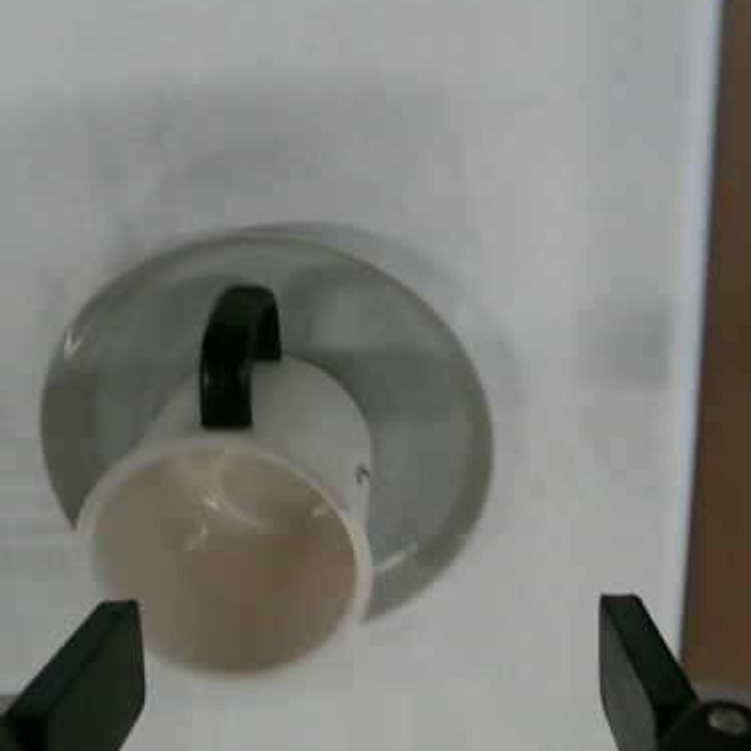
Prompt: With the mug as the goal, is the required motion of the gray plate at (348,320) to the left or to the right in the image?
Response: left

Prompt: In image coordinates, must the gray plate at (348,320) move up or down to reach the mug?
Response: down

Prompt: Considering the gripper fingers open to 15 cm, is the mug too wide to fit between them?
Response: no

